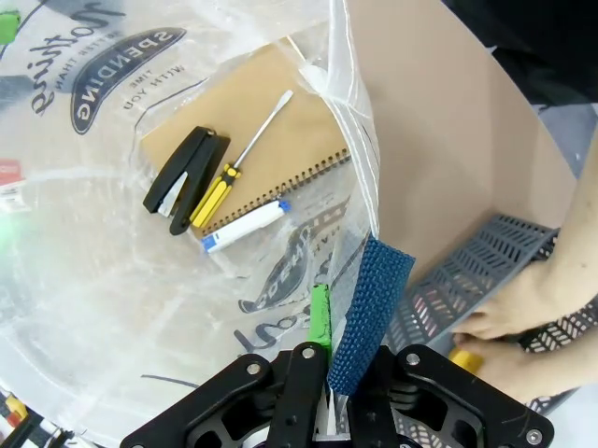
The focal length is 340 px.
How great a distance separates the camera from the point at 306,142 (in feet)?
1.025

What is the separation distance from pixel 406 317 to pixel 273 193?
0.192 meters

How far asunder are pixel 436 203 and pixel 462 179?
0.041m

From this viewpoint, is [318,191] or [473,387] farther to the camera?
[318,191]

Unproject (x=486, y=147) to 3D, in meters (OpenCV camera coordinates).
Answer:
(0.216, -0.098, 0.341)

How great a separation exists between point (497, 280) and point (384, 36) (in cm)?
27.7

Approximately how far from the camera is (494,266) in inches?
11.03

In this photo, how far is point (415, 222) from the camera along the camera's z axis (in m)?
0.371

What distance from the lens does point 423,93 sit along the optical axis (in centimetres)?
33.3

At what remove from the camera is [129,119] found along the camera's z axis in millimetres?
335

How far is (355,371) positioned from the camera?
9.0 centimetres

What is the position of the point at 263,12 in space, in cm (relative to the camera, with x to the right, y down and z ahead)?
(-4.1, -24.4, 31.8)

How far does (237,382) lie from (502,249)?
29.5 centimetres

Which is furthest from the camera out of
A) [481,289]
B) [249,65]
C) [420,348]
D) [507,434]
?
[249,65]

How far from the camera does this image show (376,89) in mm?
336

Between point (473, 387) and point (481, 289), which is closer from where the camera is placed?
point (473, 387)

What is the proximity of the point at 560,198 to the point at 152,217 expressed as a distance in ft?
1.648

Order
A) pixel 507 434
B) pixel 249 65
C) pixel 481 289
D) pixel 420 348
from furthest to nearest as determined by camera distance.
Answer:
pixel 249 65 → pixel 481 289 → pixel 420 348 → pixel 507 434

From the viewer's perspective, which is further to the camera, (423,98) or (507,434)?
(423,98)

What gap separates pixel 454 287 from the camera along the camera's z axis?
31.3 centimetres

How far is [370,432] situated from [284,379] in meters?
0.033

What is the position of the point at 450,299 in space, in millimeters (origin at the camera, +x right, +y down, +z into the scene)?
(147, 66, 301)

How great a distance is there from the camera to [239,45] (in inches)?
12.94
